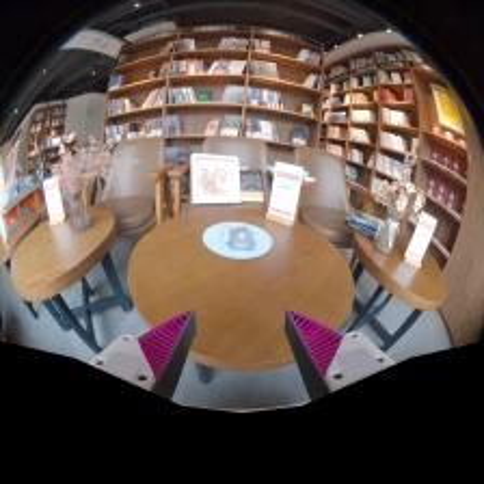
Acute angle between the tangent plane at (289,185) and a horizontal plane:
89 degrees
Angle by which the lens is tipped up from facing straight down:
58 degrees
